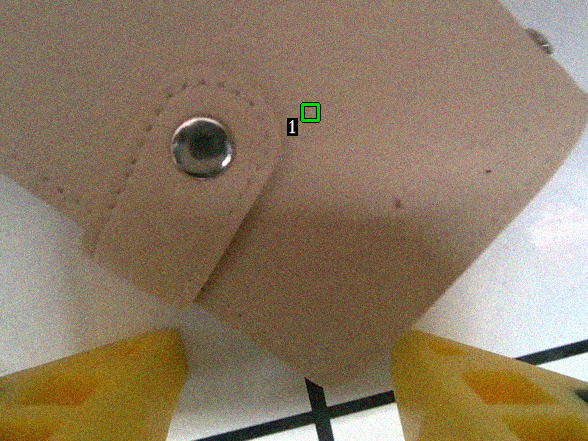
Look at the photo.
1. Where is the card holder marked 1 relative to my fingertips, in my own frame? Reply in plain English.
Head 0.1 in right, 2.3 in up and 0.2 in back.
